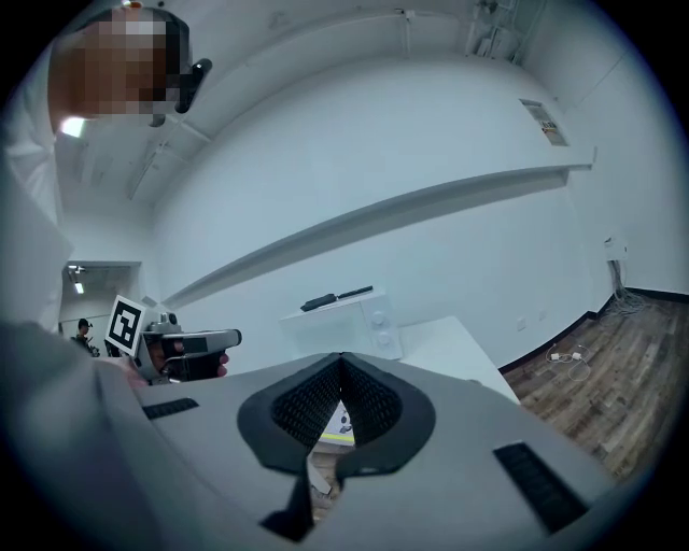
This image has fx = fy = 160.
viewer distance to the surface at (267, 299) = 1254 millimeters
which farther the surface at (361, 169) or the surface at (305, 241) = the surface at (305, 241)
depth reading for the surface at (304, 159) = 1001 millimeters
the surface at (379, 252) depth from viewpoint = 1057 millimeters
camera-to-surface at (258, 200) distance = 1085 millimeters
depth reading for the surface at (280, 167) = 1042 millimeters
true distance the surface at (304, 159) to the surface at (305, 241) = 593 millimeters
